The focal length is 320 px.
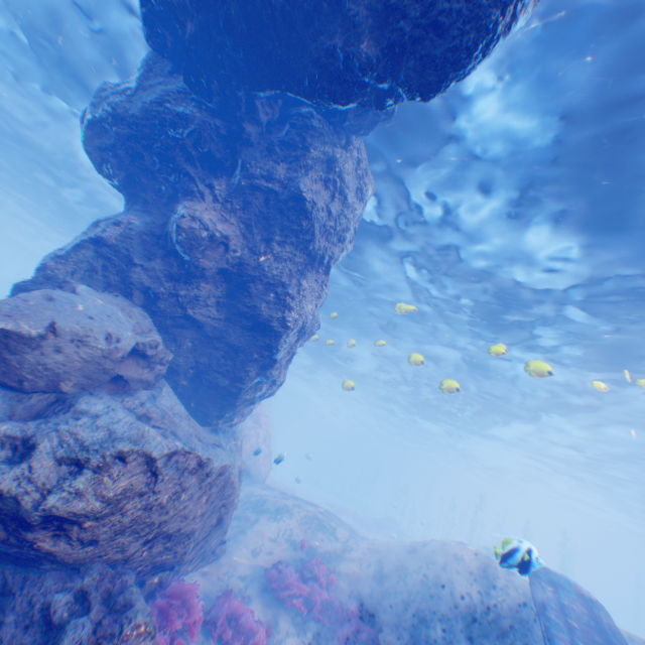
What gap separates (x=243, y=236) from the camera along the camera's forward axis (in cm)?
860

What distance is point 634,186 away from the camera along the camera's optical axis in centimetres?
792

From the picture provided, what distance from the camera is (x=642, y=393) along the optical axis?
15539mm

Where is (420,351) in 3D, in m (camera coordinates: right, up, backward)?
(6.57, -1.92, -21.55)

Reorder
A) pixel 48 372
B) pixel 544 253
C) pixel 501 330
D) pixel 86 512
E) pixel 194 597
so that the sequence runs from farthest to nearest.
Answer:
pixel 501 330
pixel 544 253
pixel 194 597
pixel 48 372
pixel 86 512

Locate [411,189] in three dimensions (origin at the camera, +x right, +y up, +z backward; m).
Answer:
(2.93, 4.36, -10.60)

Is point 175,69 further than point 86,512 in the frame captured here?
Yes

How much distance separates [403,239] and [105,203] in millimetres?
19700

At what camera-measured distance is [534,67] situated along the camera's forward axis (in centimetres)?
671

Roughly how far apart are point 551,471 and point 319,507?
33075 millimetres

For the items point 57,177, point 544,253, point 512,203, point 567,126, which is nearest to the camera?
point 567,126

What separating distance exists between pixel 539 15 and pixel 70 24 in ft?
43.9

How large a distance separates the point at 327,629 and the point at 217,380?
7484mm

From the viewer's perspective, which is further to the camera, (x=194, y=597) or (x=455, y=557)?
(x=455, y=557)

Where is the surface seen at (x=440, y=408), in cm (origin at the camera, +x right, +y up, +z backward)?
(1160, -844, -3158)

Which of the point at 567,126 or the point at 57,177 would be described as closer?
the point at 567,126

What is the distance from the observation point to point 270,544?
11203mm

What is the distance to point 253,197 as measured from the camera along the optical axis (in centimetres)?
834

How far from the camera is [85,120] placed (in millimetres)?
7715

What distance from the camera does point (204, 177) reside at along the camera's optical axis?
8102 millimetres

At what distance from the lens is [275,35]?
550cm

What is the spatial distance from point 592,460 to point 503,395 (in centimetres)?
1262

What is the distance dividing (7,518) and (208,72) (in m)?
8.17
